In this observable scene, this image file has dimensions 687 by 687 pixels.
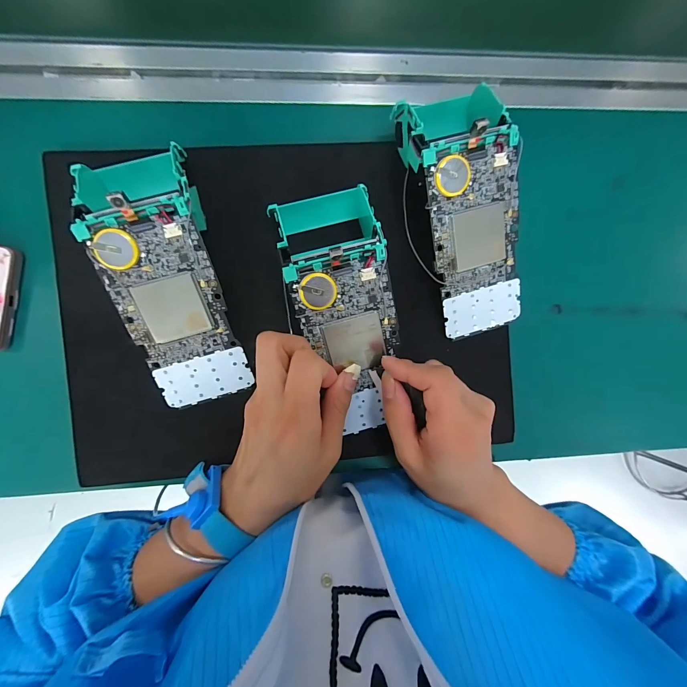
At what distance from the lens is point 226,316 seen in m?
0.23

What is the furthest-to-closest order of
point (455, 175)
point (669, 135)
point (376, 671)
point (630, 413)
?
point (630, 413) → point (669, 135) → point (455, 175) → point (376, 671)

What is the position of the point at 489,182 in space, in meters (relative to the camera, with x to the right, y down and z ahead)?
(0.100, -0.110, 0.219)

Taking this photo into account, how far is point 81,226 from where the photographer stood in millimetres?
191

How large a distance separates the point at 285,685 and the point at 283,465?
0.09 m

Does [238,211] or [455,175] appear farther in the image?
[238,211]

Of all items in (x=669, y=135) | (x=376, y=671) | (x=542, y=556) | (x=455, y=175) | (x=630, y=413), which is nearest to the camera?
(x=376, y=671)

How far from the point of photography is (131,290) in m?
0.21

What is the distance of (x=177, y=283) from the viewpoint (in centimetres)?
21.1

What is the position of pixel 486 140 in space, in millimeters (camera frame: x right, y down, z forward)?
(94, -133, 210)

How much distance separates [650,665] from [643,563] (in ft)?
0.28

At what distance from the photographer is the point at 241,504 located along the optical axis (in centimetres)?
20.5

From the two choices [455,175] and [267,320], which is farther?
[267,320]

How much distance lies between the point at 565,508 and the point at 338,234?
313 millimetres

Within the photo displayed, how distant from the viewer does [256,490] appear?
0.666ft

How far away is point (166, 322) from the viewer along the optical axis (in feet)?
0.72

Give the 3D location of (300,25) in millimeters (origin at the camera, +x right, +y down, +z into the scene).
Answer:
(-109, -794, 801)

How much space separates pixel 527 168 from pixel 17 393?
3.037 ft

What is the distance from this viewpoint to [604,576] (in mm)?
231

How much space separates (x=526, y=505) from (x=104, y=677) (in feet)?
0.91

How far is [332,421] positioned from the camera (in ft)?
0.69

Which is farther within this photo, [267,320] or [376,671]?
[267,320]

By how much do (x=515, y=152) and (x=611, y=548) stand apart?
0.977ft
